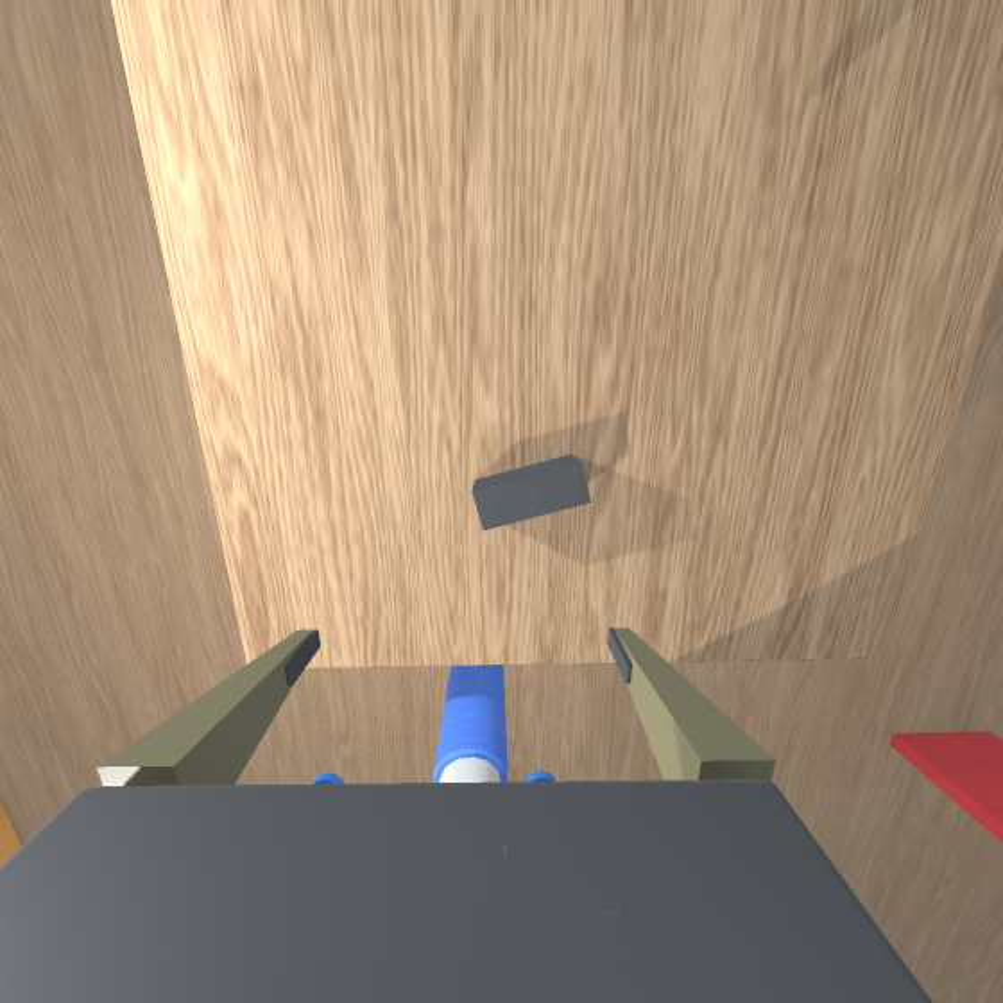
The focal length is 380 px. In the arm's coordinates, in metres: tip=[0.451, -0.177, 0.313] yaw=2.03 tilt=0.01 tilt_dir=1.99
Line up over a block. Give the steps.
Block: at (531, 491)
Going straight down, the gripper lands at: (483, 472)
Error right in the image ~ 0.042 m
Error up in the image ~ -0.007 m
Image right, in the arm's axes = (cos(yaw), sin(yaw)) = (cos(2.03), sin(2.03)) = (-0.443, 0.896)
Image up, in the arm's axes = (-sin(yaw), cos(yaw)) = (-0.896, -0.443)
Move = error right * image right + error up * image up = 0.042 * (-0.443, 0.896) + (-0.007) * (-0.896, -0.443) = (-0.012, 0.041) m
New position = tip + move = (0.451, -0.177) + (-0.012, 0.041) = (0.439, -0.136) m
Distance to move = sqrt((-0.012)**2 + 0.041**2) = 0.043 m
Lined up before moving (within 0.02 m)? 0.043 >= 0.02, so no
